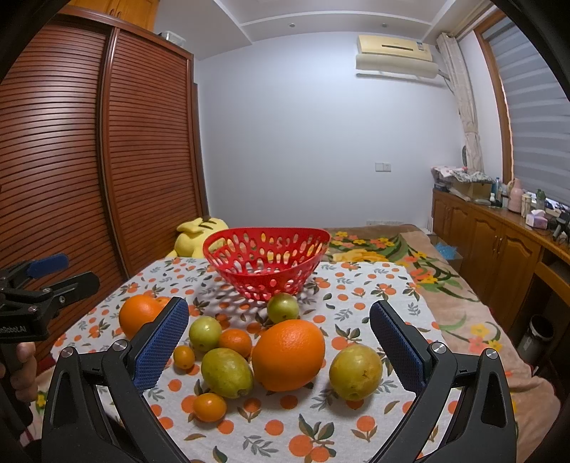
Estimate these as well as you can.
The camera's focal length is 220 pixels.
For this photo, is pixel column 181, row 235 or pixel column 406, row 199 closer to the camera?
[A] pixel column 181, row 235 [B] pixel column 406, row 199
Answer: A
Am I right that pixel column 138, row 184 is closer to the camera than pixel column 276, row 60, or not?
[A] Yes [B] No
Answer: A
Determine whether pixel column 327, row 158 is positioned at a distance of less than 110 cm from the camera.
[A] No [B] Yes
Answer: A
Say the depth of pixel column 184, row 146.
[A] 248 cm [B] 123 cm
Answer: B
Depth of pixel column 374, row 209 from the viewer?
[A] 214 cm [B] 69 cm [C] 121 cm [D] 378 cm
Answer: A
